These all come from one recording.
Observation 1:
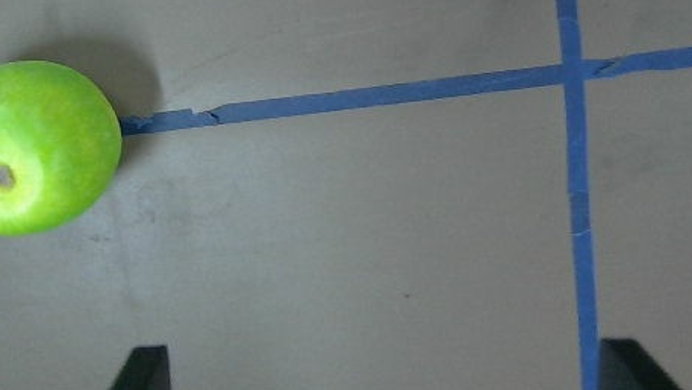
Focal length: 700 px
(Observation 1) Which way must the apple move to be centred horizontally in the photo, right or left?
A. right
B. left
A
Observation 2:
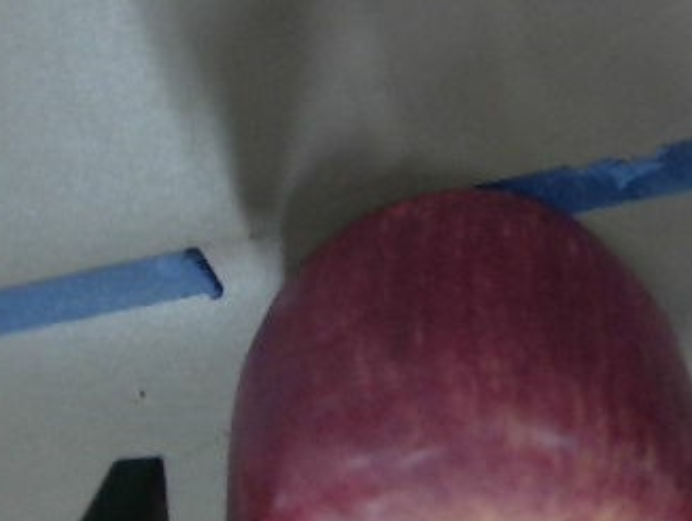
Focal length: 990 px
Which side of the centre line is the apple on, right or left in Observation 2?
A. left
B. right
B
